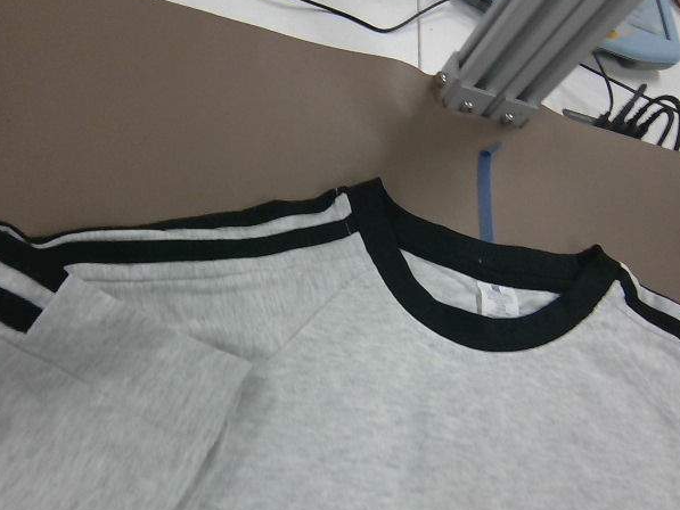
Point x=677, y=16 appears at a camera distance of 73.5 cm.
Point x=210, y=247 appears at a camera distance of 27.1 cm.
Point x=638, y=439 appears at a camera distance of 31.0 cm.
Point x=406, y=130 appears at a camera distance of 35.5 cm.
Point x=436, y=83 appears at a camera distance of 37.5 cm.
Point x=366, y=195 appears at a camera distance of 31.0 cm.
